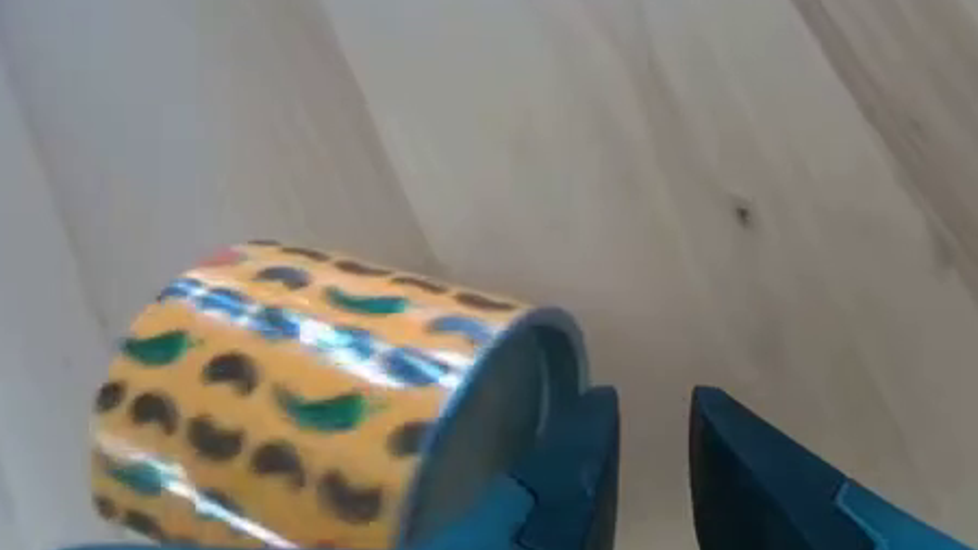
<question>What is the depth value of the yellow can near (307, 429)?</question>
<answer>91 mm</answer>
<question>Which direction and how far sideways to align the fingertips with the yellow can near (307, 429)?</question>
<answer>46 mm to the left</answer>
